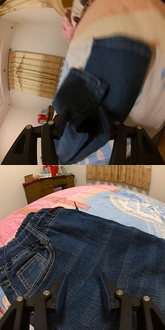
The distance between the camera and the pocket @ 33,271 comes out to 12 centimetres.
The brown desk @ 49,187 has a depth from the camera of 141 centimetres.
The vector from the pocket @ 33,271 to the brown desk @ 49,187 has a length of 183 centimetres.
The camera is separated from the spot at 39,244 by 15 centimetres.
Looking at the spot at 67,190 and the spot at 12,198, the one further back is the spot at 12,198.
